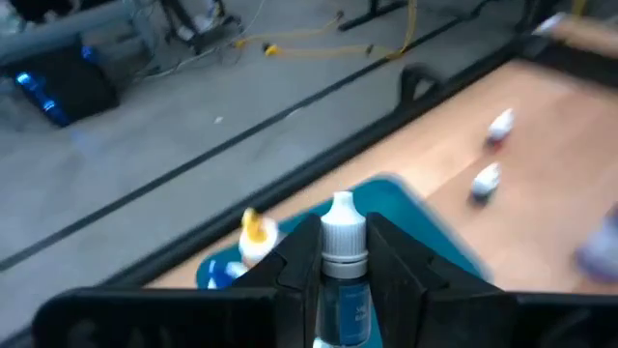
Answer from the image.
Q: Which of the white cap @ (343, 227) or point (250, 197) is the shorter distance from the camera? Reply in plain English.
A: The white cap @ (343, 227), by the look of it.
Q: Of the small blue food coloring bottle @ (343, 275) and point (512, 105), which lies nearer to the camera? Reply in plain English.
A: The closer one is the small blue food coloring bottle @ (343, 275).
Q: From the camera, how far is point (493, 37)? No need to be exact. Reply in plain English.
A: The camera is 2259 mm from point (493, 37).
